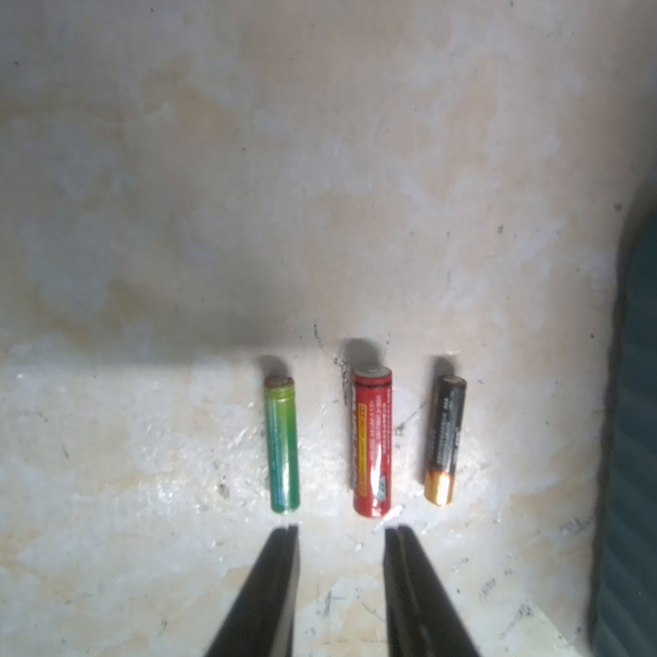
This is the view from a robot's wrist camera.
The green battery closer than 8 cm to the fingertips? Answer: Yes.
